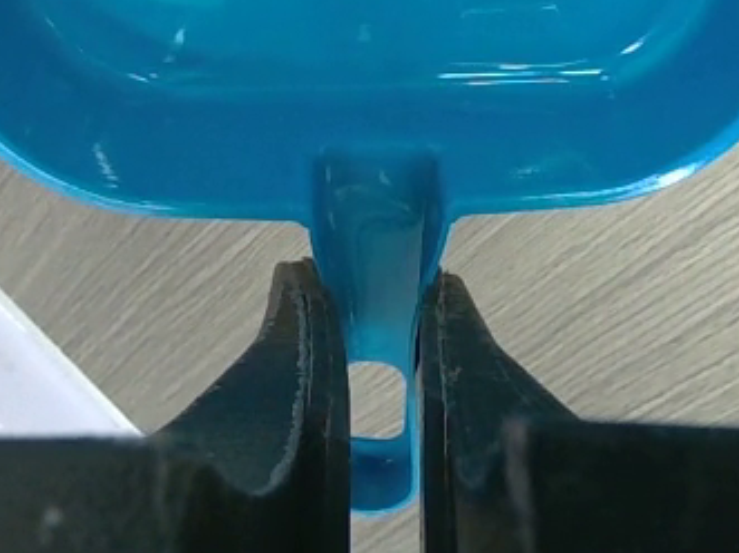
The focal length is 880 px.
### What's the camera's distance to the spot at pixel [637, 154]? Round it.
5 inches

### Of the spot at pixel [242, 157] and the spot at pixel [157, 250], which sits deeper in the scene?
the spot at pixel [157, 250]

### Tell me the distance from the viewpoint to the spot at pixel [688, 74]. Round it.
5 inches

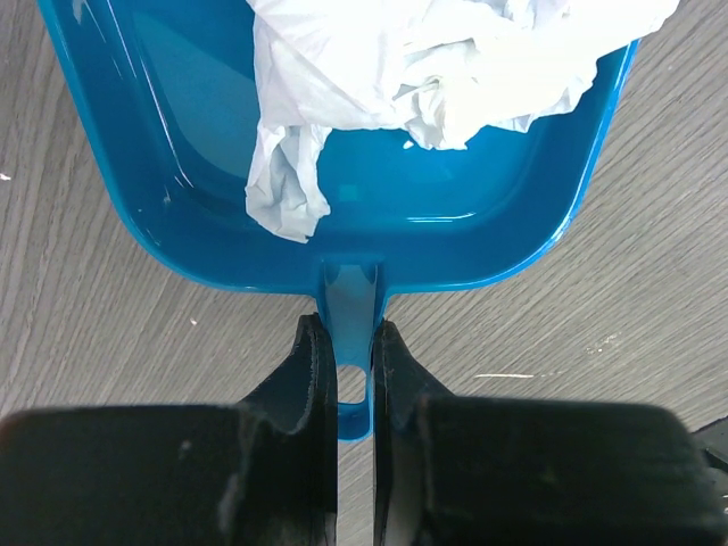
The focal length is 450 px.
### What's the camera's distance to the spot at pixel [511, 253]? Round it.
5 inches

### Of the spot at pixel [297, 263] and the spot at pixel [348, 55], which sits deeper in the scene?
the spot at pixel [297, 263]

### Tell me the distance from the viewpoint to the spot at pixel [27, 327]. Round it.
7 inches

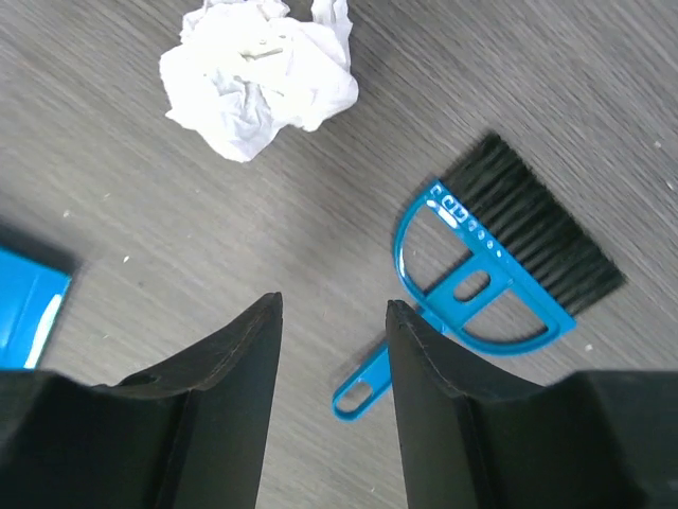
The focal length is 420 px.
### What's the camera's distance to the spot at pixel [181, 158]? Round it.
7 inches

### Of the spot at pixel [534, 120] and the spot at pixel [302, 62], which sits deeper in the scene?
the spot at pixel [534, 120]

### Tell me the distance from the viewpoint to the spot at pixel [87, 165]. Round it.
8 inches

